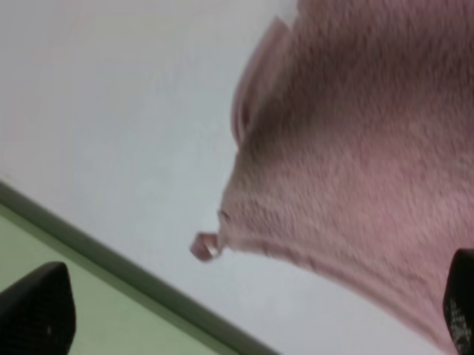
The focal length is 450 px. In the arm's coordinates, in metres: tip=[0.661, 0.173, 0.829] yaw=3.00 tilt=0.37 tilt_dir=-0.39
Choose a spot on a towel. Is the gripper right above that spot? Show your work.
Towel: at (355, 148)
Where the gripper would land: (311, 197)
Gap right in the picture ≈ 0.017 m
Gap up in the picture ≈ 0.024 m
Picture right, in the arm's axes = (cos(yaw), sin(yaw)) = (cos(3.00), sin(3.00)) = (-0.990, 0.141)
Picture up, in the arm's axes = (-sin(yaw), cos(yaw)) = (-0.141, -0.990)
Move = gap right * picture right + gap up * picture up = 0.017 * (-0.990, 0.141) + 0.024 * (-0.141, -0.990) = (-0.020, -0.021) m
Goal = tip + move = (0.661, 0.173) + (-0.020, -0.021) = (0.641, 0.152) m
Length of the move = sqrt((-0.020)^2 + (-0.021)^2) = 0.029 m
Lined up (within 0.02 m)? 0.029 >= 0.02, so no
